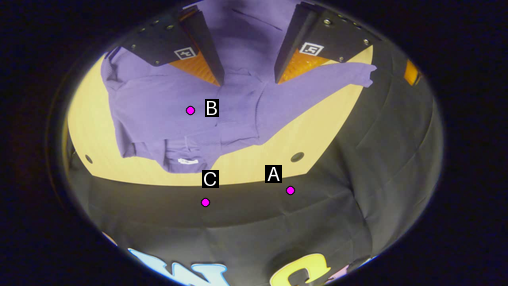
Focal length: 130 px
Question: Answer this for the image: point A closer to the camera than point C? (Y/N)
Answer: N.

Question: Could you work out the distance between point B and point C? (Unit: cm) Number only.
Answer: 33.7

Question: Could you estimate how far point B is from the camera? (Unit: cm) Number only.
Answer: 20.3

